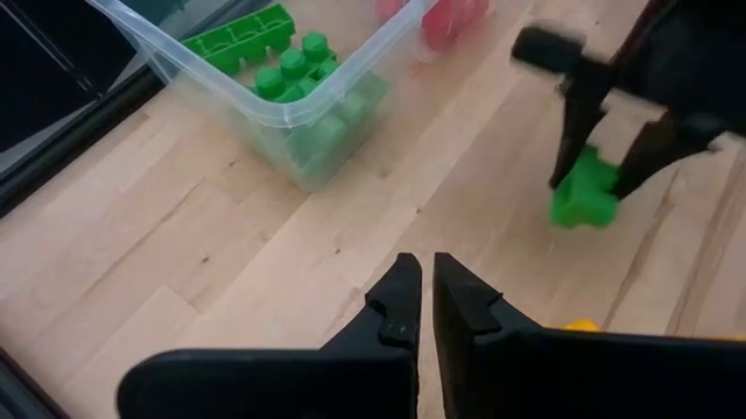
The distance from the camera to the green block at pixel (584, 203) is 263mm.
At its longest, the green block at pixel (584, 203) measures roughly 57mm.
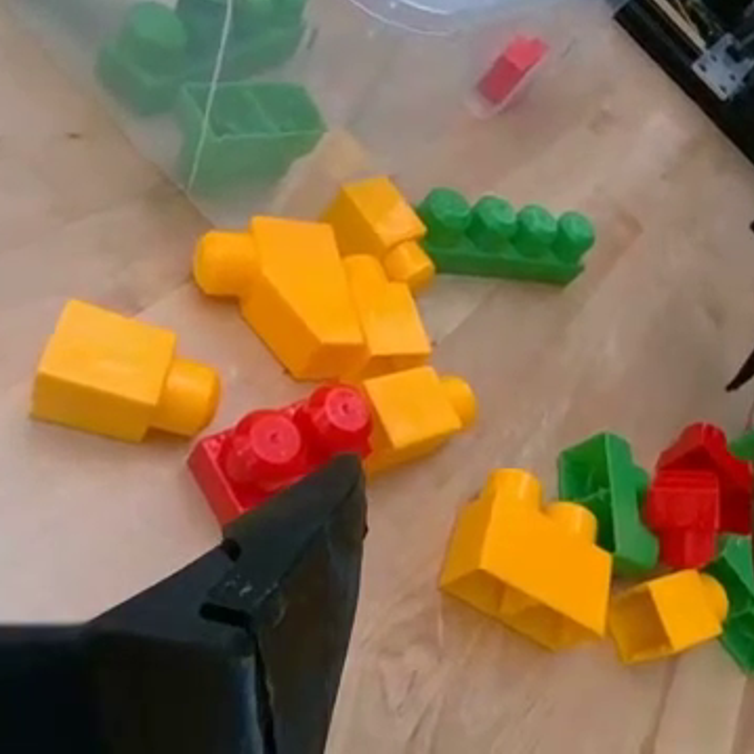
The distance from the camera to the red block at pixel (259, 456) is 238mm.
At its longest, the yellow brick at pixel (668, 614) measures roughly 58mm.
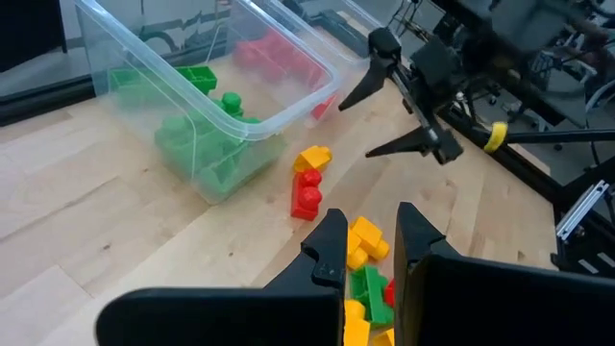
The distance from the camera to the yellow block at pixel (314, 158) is 441mm.
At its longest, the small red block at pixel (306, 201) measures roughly 65mm.
